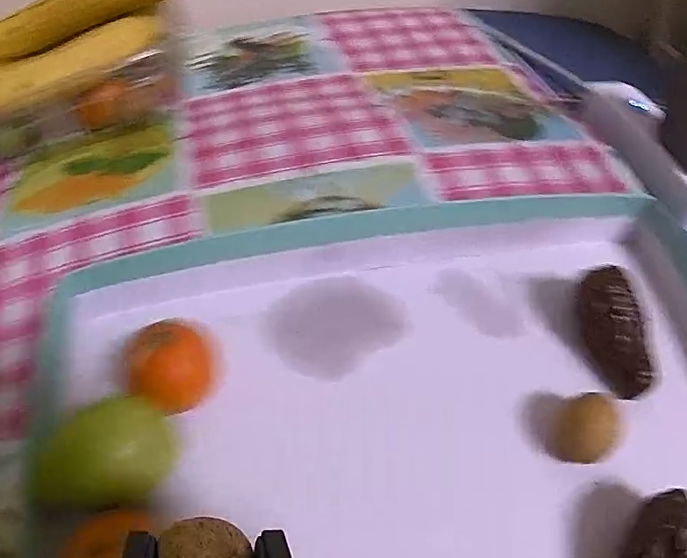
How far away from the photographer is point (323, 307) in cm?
23.4

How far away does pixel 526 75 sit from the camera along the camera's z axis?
39.4 cm

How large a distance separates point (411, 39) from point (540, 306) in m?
0.280

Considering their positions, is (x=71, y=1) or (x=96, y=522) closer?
(x=96, y=522)

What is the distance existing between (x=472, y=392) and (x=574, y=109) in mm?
264

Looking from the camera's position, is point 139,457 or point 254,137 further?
point 254,137

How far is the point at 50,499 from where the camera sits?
14.8 cm

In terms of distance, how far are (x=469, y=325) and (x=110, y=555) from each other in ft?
0.551

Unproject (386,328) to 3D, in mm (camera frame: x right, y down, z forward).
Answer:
(18, 20, 226)

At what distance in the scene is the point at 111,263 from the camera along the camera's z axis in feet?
0.708

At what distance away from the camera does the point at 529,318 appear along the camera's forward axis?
0.232 metres

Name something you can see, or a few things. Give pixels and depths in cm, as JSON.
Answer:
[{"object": "tray", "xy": [422, 474], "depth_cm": 18.5}]

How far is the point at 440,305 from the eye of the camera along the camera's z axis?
0.235 metres

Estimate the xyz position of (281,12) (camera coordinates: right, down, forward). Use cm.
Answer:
(-4.0, -24.9, 45.7)

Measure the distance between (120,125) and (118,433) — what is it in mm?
252

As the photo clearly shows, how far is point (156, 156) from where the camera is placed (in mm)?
308

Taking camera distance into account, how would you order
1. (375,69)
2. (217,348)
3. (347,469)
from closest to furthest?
(347,469) → (217,348) → (375,69)

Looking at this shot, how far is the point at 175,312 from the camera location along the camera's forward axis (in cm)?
23.2
